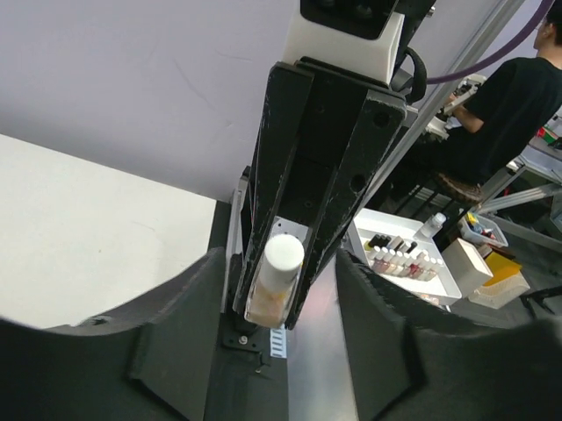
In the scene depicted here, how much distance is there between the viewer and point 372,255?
2.688 ft

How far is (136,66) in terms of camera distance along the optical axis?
2.128 ft

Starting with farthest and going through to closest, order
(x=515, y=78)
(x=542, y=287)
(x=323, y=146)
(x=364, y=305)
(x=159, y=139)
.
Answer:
(x=542, y=287)
(x=515, y=78)
(x=159, y=139)
(x=323, y=146)
(x=364, y=305)

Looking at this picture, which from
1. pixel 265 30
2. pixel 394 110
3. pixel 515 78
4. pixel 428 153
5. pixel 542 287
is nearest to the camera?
pixel 394 110

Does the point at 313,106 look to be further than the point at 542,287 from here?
No

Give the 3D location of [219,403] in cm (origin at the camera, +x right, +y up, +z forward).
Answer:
(-9.2, -27.3, 49.9)

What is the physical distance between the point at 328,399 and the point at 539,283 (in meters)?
2.942

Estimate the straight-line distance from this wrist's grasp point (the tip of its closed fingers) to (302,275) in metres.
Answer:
0.035

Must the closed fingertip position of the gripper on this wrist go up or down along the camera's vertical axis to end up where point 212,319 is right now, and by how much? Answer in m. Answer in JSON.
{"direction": "down", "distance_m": 0.021}

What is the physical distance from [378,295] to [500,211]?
332.1 centimetres

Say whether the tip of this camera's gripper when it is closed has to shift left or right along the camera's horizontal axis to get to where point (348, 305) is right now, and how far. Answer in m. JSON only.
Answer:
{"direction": "right", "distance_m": 0.025}

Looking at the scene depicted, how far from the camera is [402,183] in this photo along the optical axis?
2.153m

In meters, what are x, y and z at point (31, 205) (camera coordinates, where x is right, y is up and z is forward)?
(-0.441, 0.018, 0.596)

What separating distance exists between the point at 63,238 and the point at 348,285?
60.5 cm

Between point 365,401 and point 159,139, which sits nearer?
point 365,401

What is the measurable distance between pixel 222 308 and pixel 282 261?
509 millimetres

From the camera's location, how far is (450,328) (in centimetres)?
6.7

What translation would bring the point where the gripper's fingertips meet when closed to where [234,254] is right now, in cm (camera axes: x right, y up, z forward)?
(-9.5, -6.1, 54.8)

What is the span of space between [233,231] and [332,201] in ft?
1.936

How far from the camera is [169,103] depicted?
0.699m

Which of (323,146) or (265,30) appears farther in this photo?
(265,30)

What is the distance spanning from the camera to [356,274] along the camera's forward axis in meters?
0.112

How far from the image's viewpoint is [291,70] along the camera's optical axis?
0.552 ft

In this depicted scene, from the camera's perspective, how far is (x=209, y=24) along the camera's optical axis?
0.603m

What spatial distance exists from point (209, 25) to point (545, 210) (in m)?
3.376

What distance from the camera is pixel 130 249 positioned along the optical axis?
617 millimetres

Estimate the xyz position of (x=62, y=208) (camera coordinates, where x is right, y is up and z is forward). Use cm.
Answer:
(-39.9, 1.4, 61.8)
